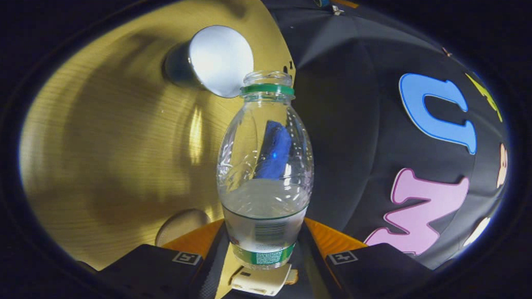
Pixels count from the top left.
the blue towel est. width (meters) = 0.015
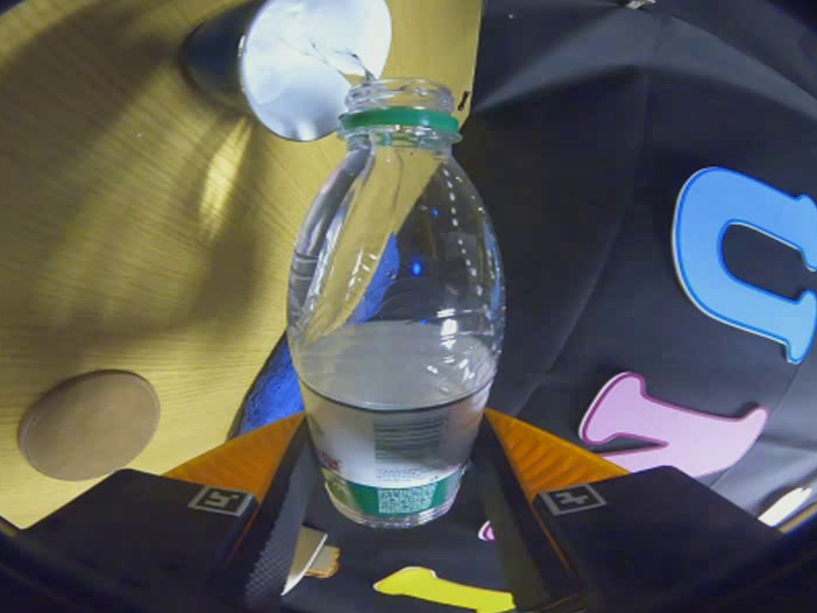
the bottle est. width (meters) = 0.059
